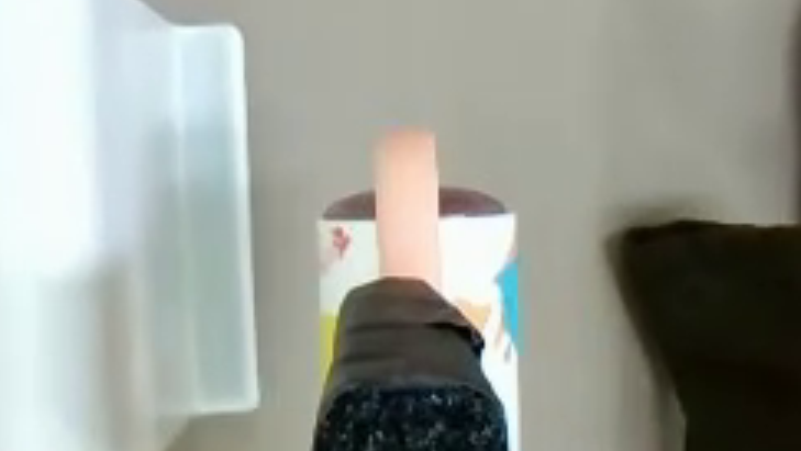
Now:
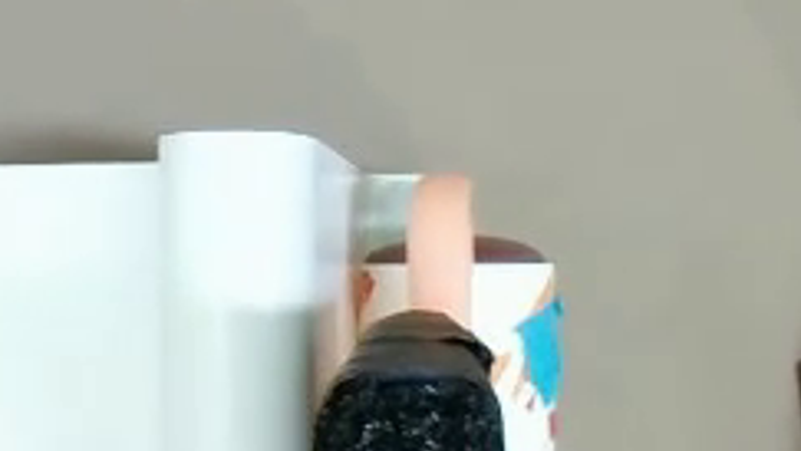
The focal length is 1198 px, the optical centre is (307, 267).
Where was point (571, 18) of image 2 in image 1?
out of view
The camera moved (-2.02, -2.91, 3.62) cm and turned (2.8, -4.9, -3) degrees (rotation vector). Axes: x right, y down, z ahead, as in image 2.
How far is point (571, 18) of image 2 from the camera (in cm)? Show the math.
In image 1: out of view, so can't triangulate
Depth by eye ~ 32.6 cm
